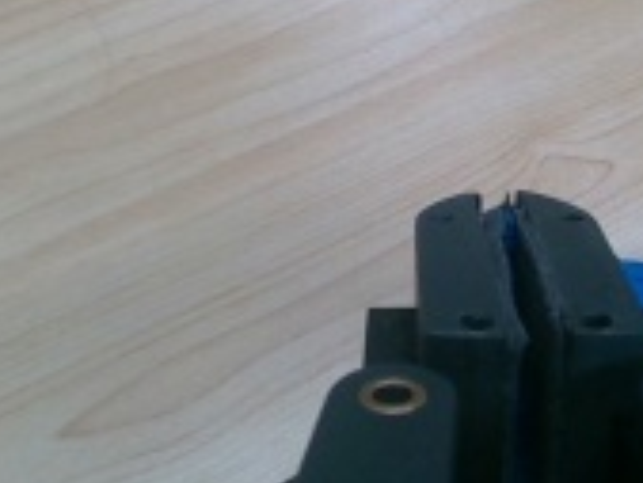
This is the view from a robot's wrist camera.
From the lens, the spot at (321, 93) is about 9 inches away.
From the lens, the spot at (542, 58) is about 10 inches away.
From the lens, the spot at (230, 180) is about 9 inches away.
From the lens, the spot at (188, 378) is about 8 inches away.
